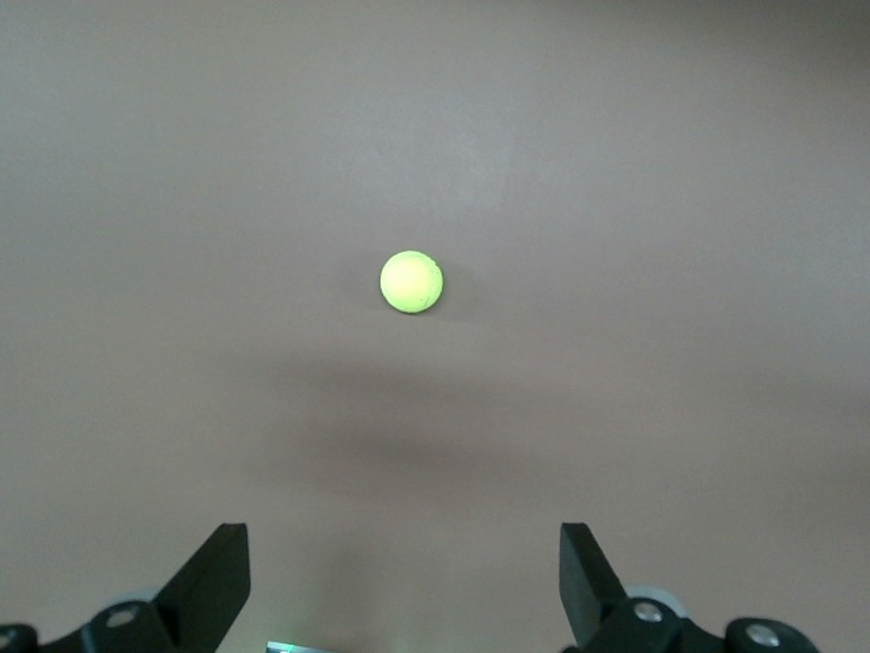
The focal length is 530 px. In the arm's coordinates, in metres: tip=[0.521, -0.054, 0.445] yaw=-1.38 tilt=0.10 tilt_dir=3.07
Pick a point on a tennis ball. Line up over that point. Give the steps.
Tennis ball: at (412, 279)
Spot straight below the gripper: (440, 316)
Offset right in the picture ≈ -0.027 m
Offset up in the picture ≈ 0.045 m
Picture right, in the arm's axes = (cos(yaw), sin(yaw)) = (cos(-1.38), sin(-1.38)) = (0.190, -0.982)
Picture up, in the arm's axes = (-sin(yaw), cos(yaw)) = (0.982, 0.190)
Move = offset right × picture right + offset up × picture up = -0.027 × (0.190, -0.982) + 0.045 × (0.982, 0.190) = (0.039, 0.035) m
New position = tip + move = (0.521, -0.054) + (0.039, 0.035) = (0.560, -0.019) m
Length of the move = √(0.039² + 0.035²) = 0.052 m
Lined up already (within 0.02 m)? 0.052 ≥ 0.02, so no
